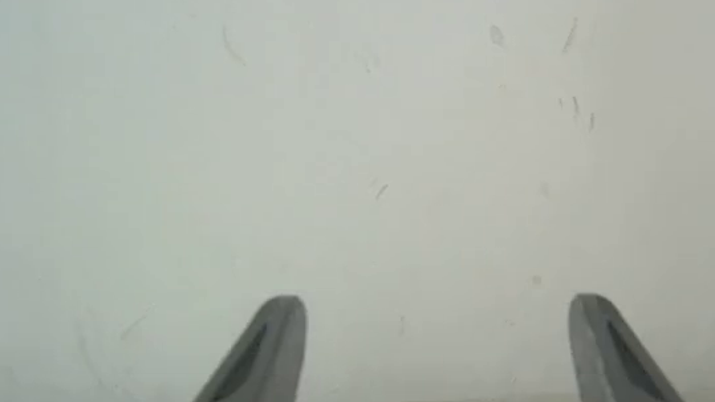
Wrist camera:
The camera's distance to the point at column 74, row 227 comes out to 21.0 inches.
Between the point at column 438, row 380 and the point at column 146, row 80, the greater distance from the camera belongs to the point at column 438, row 380.
From the viewpoint of this photo, the point at column 385, row 256 is 22.3 inches away.
Looking at the point at column 0, row 47 and the point at column 362, row 263, the camera sits closer to the point at column 0, row 47.
From where the picture was taken, the point at column 159, row 98 is about 20.0 inches away.
